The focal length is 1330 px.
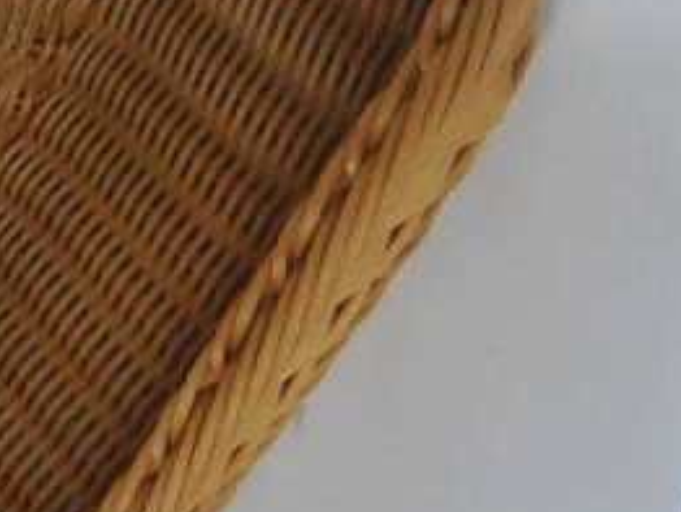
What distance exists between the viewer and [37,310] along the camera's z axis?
37.8 cm

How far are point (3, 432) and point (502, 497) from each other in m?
0.150

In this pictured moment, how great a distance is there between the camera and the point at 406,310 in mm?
327

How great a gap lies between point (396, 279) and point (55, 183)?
113 mm

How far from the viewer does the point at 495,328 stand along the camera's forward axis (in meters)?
0.316

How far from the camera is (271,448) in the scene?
1.115ft

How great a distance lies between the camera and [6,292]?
0.385 meters

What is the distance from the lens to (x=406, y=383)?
0.325 m

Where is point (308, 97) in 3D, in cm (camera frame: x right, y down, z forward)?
(-0.8, -4.0, 33.8)

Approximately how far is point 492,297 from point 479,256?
0.010m

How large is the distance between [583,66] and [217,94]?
0.097 meters

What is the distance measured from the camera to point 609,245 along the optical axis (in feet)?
1.003

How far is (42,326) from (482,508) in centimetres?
13.9

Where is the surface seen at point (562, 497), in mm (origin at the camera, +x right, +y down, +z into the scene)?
(49, 54, 304)

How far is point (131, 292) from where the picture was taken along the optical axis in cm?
36.4

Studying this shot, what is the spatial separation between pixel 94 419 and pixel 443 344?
105mm

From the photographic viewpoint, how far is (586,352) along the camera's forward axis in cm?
30.5

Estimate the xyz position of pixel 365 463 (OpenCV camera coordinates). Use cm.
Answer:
(0.6, 5.1, 32.8)
